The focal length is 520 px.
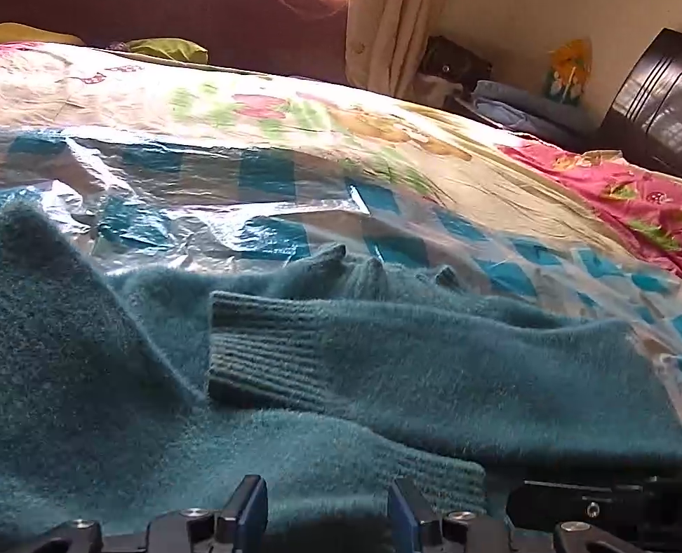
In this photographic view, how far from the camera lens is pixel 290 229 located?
17.15 inches

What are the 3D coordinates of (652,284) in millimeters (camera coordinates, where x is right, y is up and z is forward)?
(436, 5, 644)

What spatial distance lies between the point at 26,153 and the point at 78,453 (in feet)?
1.143

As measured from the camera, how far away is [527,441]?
0.267m

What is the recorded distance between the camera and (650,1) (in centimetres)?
141.3

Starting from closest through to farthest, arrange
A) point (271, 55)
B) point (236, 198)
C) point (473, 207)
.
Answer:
1. point (236, 198)
2. point (473, 207)
3. point (271, 55)

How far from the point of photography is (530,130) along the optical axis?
1.492m

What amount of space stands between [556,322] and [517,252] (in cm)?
19.7

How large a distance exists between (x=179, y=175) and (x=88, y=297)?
27.6 centimetres

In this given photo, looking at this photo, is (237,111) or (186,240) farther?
(237,111)

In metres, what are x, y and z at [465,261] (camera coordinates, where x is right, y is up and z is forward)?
(0.113, 0.016, 0.469)

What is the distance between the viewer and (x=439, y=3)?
1984 mm

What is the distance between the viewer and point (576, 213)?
0.848 metres

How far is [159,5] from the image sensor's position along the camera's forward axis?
1.754 meters

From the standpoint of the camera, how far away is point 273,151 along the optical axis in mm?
532

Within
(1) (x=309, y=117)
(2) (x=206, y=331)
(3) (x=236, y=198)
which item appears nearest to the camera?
(2) (x=206, y=331)

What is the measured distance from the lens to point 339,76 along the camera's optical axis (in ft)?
6.578

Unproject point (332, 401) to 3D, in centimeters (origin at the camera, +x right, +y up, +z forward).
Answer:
(-0.4, -6.4, 26.2)

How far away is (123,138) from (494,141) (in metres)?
0.965

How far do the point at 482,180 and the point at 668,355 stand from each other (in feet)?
1.463

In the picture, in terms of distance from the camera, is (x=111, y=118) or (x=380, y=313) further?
(x=111, y=118)

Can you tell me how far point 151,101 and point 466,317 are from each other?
0.576 metres
